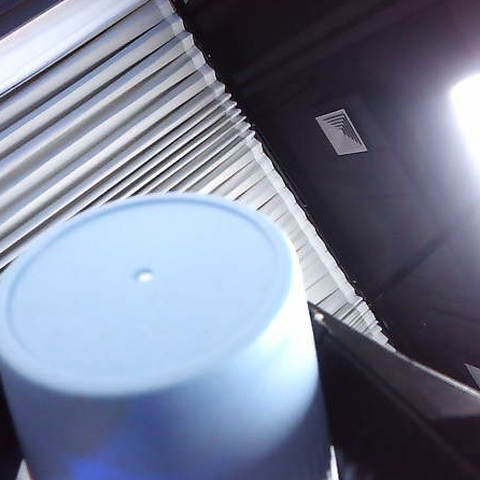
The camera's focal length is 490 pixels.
Measure how far the pale blue cup is from the gripper's fingertips. about 4.5 centimeters
